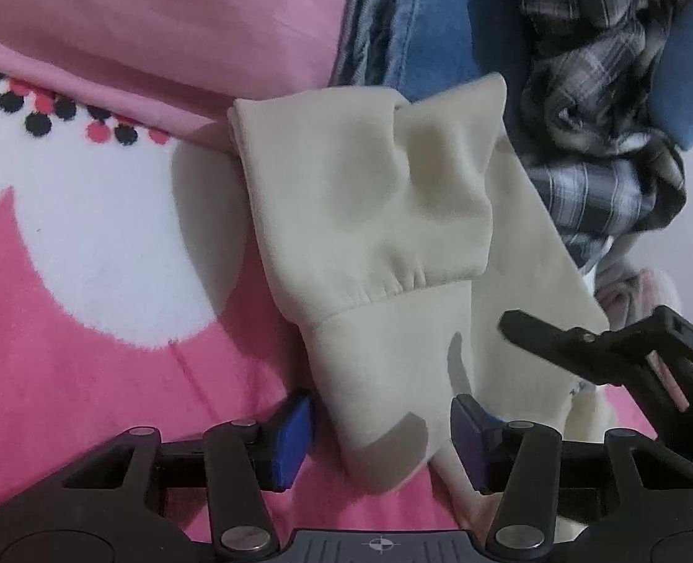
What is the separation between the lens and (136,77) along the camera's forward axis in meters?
0.145

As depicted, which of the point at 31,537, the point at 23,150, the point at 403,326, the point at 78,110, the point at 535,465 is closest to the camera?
the point at 31,537

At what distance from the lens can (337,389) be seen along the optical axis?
0.149m

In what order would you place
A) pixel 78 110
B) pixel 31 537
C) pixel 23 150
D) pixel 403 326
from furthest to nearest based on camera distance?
pixel 403 326, pixel 78 110, pixel 23 150, pixel 31 537

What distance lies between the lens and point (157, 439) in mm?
93

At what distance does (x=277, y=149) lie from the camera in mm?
147

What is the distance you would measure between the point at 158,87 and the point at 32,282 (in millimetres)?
87

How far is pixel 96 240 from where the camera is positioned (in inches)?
5.01

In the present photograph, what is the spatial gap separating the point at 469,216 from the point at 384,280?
0.214 feet

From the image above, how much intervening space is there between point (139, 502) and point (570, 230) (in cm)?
30.5

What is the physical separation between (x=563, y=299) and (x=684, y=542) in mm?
234

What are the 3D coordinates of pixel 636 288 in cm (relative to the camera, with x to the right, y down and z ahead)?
(38.2, 0.7, 52.6)

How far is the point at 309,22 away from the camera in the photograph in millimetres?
160

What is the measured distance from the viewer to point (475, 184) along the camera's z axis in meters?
0.215

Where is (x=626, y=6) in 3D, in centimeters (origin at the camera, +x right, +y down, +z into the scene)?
(18.2, -18.7, 22.6)

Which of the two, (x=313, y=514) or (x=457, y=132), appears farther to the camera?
(x=457, y=132)

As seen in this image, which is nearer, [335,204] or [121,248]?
[121,248]

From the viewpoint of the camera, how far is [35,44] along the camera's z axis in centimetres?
11.7

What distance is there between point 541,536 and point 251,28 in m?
0.167

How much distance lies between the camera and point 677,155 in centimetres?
29.2

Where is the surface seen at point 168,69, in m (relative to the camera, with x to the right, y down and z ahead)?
(-0.065, -0.076, 0.146)

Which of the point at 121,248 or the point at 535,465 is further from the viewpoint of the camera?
the point at 121,248

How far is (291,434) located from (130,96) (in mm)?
132
